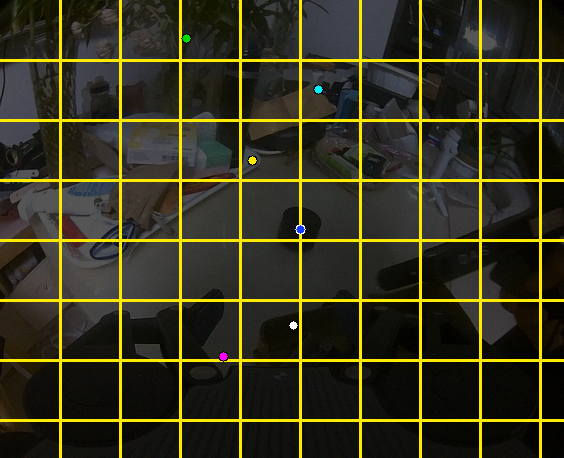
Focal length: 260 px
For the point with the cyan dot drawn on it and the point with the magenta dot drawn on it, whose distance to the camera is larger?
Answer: the point with the cyan dot drawn on it
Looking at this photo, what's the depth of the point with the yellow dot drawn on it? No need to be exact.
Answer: 21 inches
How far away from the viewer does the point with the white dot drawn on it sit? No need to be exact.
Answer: 9 inches
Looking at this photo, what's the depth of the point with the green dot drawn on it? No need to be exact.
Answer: 14 inches
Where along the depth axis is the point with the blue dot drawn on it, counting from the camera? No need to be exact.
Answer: 14 inches
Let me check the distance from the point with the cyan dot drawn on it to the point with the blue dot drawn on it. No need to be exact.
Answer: 24 inches
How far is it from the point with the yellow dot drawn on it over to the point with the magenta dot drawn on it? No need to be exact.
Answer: 16 inches
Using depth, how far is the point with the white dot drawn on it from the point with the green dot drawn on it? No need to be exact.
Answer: 20 inches
